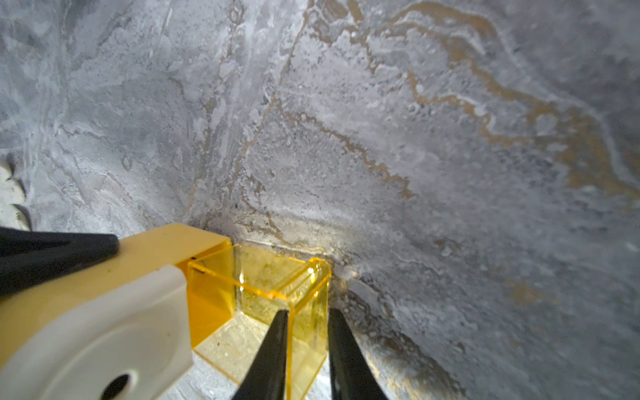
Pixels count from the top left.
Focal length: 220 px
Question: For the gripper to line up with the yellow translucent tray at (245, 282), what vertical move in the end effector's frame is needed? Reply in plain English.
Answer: About 0.017 m up.

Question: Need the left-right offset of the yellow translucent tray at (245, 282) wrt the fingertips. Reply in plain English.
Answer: About 0.027 m to the left, I think.

